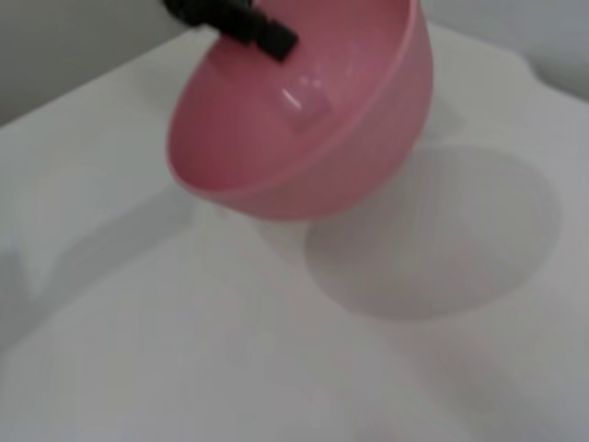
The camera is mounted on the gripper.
* **camera depth of the spot at (x=167, y=200):** 46.6 cm
* **camera depth of the spot at (x=51, y=356):** 37.5 cm
* **camera depth of the spot at (x=18, y=272):** 45.2 cm
* **camera depth of the spot at (x=63, y=259):** 44.8 cm
* **camera depth of the spot at (x=379, y=280):** 34.4 cm
* **camera depth of the spot at (x=401, y=273):** 34.3 cm
* **the spot at (x=392, y=109) observed depth:** 24.7 cm
